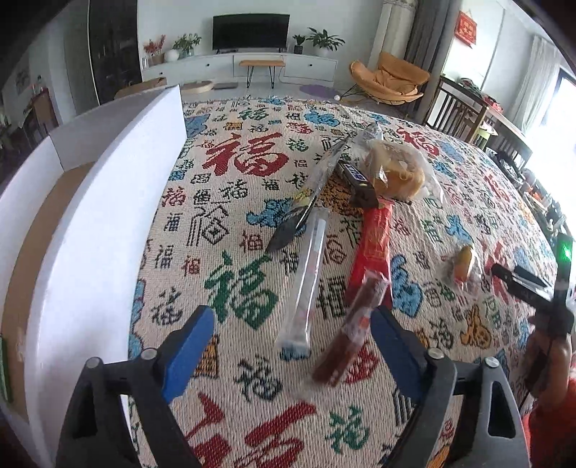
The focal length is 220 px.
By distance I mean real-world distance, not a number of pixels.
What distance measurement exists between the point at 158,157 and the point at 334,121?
0.34 meters

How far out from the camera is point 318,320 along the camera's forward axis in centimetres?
17.5

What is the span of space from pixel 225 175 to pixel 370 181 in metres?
0.18

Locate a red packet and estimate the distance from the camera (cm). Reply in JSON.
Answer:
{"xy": [374, 244], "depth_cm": 20.0}

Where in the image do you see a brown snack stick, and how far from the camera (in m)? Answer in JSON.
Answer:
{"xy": [345, 335], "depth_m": 0.151}

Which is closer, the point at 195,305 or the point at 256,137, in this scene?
the point at 195,305

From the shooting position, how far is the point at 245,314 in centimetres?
17.2

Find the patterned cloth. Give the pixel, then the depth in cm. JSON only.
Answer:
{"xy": [244, 159], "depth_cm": 28.5}

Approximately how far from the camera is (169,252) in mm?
194

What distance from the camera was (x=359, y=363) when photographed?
6.17 inches

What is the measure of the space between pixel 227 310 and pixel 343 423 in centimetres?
13.1

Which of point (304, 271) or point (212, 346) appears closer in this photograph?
point (212, 346)

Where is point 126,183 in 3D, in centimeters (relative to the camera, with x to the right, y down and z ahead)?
(-14.5, -5.7, 15.0)

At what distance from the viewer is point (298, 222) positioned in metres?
0.20

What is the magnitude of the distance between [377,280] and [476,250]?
220mm

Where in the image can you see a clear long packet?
[307, 280]

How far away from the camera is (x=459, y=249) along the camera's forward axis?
0.24 m

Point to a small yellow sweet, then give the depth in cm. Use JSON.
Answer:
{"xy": [464, 262], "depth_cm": 20.6}

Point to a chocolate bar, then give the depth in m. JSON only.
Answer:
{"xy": [356, 180], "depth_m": 0.235}

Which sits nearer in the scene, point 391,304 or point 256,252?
point 391,304

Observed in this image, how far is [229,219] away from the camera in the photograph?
0.735 ft

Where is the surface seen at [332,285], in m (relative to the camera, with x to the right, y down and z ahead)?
(0.037, 0.034, 0.195)

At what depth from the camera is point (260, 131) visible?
33.5 cm
